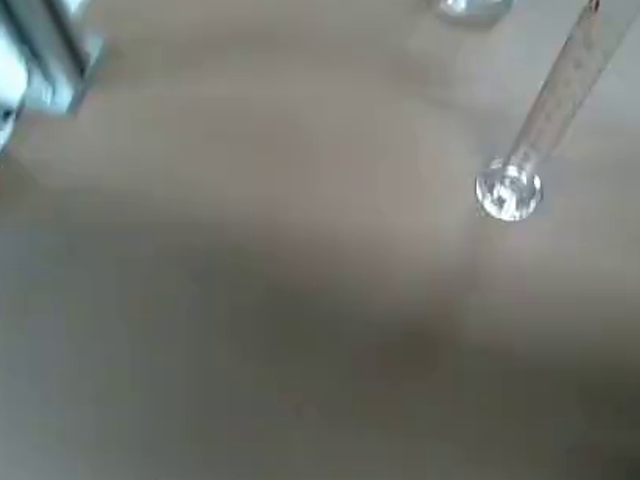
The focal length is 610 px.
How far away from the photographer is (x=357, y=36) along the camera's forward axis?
0.604 m

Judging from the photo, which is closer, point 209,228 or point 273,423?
point 273,423

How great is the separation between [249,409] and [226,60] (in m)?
0.325

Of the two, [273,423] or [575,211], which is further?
[575,211]

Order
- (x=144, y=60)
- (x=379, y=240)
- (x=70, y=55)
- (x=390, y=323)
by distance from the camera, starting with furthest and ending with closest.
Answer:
1. (x=144, y=60)
2. (x=70, y=55)
3. (x=379, y=240)
4. (x=390, y=323)

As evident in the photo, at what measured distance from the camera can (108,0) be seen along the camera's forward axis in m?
0.616

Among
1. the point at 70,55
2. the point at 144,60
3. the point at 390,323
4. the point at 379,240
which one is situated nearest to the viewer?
the point at 390,323

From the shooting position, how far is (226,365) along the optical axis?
1.494 feet

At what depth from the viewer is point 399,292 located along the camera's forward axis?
48.3 cm

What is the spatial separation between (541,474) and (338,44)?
42.7 centimetres

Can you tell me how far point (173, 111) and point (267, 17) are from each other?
138 mm

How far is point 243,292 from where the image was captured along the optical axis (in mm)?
482

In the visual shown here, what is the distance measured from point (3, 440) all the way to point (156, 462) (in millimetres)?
107

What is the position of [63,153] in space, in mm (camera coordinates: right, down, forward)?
(-214, -71, 537)

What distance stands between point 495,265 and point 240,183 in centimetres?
22.6

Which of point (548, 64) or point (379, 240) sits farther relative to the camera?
point (548, 64)

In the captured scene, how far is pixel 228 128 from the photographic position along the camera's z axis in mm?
552

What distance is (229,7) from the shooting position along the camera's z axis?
2.024ft

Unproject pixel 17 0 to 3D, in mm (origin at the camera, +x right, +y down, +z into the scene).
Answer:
(-214, -169, 471)

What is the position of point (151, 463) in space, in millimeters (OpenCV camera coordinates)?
(-118, 157, 423)

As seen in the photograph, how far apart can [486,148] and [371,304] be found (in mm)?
187

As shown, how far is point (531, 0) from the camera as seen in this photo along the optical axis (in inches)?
24.83

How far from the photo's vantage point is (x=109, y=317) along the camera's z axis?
472mm
